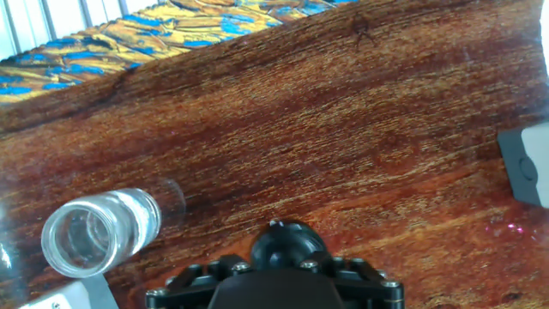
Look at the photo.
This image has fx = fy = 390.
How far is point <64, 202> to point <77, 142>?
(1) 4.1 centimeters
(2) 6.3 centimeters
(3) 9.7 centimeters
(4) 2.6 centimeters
2
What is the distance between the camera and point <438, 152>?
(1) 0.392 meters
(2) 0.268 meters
1
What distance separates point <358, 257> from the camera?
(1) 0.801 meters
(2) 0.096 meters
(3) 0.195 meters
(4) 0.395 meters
4
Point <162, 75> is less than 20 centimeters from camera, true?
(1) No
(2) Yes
1
